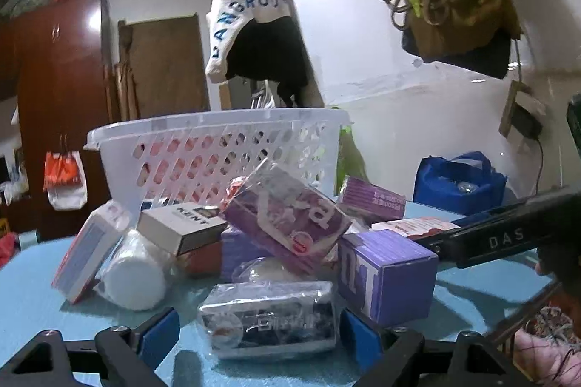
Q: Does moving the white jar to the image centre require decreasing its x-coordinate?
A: no
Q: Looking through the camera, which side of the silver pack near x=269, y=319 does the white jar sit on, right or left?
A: left
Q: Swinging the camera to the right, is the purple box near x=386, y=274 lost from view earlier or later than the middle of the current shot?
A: later
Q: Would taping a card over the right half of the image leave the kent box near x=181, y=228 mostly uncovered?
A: yes
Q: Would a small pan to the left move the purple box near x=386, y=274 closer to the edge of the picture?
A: yes
